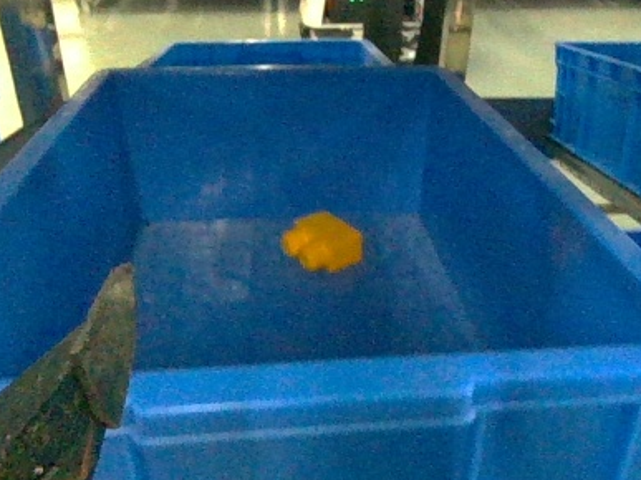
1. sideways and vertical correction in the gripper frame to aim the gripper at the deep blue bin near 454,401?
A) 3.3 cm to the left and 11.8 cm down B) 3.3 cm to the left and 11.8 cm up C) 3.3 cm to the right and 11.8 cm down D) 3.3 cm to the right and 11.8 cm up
C) 3.3 cm to the right and 11.8 cm down
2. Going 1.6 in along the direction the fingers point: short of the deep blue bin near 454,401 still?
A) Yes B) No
A) Yes
